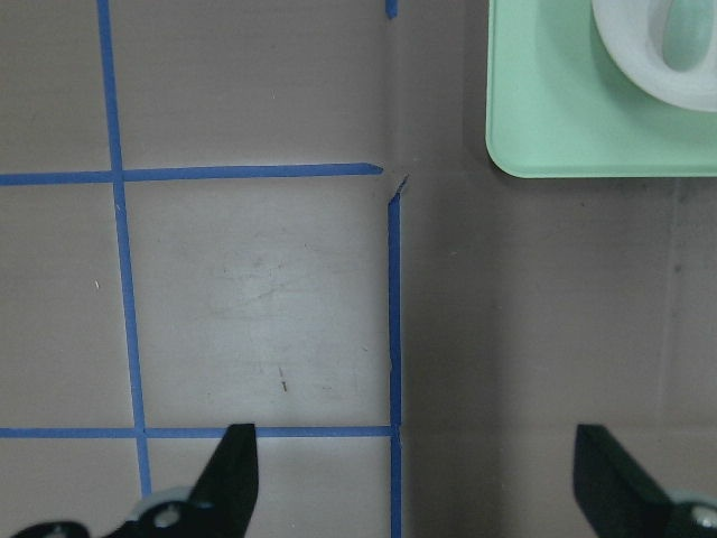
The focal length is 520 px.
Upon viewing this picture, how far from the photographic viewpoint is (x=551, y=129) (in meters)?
0.441

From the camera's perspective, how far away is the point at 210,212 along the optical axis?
0.461m

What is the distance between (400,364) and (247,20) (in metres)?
0.325

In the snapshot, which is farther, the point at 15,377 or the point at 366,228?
the point at 15,377

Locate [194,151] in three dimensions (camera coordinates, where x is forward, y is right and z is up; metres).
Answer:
(0.453, -0.150, 0.101)

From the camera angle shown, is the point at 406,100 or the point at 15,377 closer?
the point at 406,100

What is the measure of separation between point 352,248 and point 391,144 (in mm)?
96

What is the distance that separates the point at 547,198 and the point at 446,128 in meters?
0.106

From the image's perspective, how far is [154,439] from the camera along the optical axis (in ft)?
1.640

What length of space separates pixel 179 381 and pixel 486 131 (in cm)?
35.7

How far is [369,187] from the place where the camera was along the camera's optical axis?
0.454 m

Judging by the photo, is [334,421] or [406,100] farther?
[334,421]

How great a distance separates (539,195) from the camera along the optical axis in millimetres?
450

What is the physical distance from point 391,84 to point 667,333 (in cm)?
32.6

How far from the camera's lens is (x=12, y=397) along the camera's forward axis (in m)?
0.498

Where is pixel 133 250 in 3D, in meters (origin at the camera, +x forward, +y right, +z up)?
(0.469, -0.210, 0.017)

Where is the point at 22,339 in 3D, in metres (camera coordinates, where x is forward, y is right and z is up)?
(0.487, -0.322, -0.065)

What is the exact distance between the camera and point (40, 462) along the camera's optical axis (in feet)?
1.667

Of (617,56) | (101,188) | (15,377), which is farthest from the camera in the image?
(15,377)

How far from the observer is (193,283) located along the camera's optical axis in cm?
47.2

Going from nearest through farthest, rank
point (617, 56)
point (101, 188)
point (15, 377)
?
point (617, 56), point (101, 188), point (15, 377)

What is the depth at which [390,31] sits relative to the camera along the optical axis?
43.3 cm

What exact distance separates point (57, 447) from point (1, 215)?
0.741 ft
